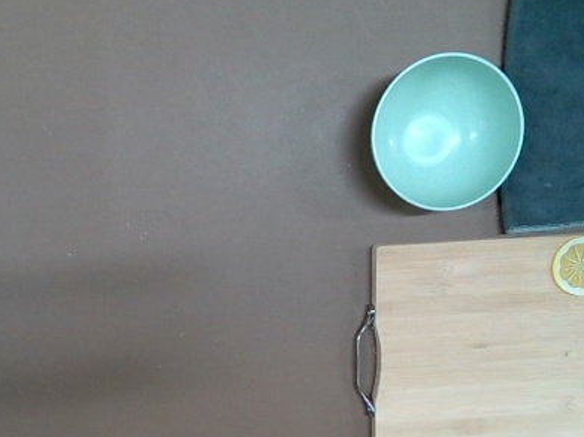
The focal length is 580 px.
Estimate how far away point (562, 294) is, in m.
0.565
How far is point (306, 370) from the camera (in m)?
0.591
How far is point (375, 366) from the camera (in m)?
0.586
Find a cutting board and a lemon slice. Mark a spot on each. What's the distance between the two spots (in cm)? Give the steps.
Cutting board: at (493, 360), depth ≈ 57.9 cm
Lemon slice: at (583, 266), depth ≈ 55.7 cm
Offset across the image ≈ 12.2 cm
Depth offset = 57.9 - 55.7 = 2.2 cm
Distance = √(offset across the image² + depth offset²) = √(12.2² + 2.2²) = 12.4 cm
